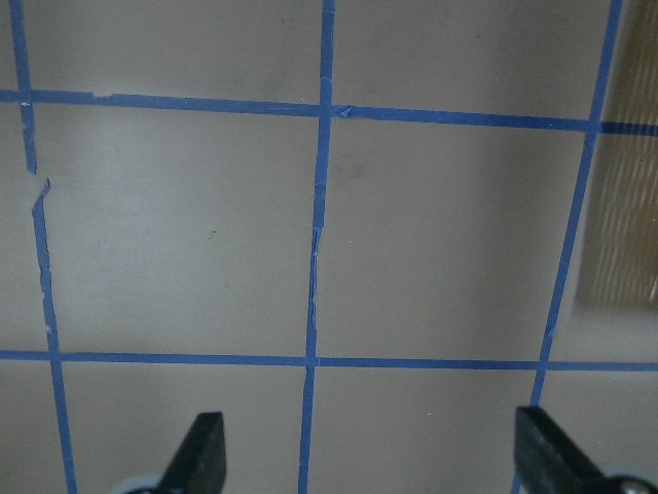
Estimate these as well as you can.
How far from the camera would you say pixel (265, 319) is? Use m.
It's 0.46 m away.
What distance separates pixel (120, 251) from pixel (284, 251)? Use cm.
About 15 cm.
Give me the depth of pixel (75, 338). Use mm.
Somewhere near 453 mm.
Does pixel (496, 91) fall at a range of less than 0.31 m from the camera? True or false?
False.
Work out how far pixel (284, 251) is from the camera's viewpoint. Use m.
0.44 m from the camera.
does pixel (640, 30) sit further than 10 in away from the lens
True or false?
True.
